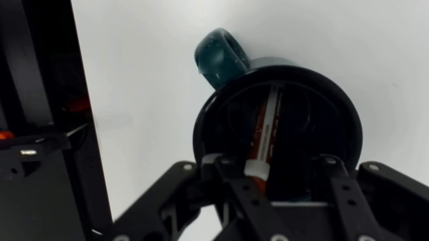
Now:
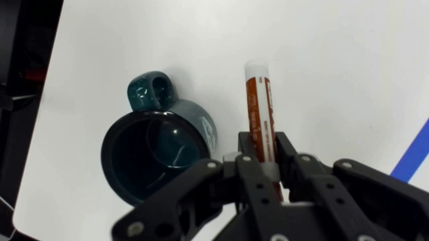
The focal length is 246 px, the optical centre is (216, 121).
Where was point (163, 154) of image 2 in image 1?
hidden
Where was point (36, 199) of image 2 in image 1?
hidden
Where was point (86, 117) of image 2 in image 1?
[149, 127]
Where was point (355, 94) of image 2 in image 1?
out of view
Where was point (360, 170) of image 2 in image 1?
on the gripper
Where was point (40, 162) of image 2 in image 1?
[121, 194]
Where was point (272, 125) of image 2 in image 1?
moved
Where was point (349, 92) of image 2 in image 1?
out of view
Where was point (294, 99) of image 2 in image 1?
out of view
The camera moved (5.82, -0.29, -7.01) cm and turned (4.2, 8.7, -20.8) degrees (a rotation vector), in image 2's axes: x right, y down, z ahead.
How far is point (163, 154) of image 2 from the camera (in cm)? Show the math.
In image 1: hidden, so can't triangulate
Depth: about 30.5 cm
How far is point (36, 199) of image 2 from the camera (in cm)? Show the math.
In image 1: hidden, so can't triangulate
Depth: about 35.8 cm
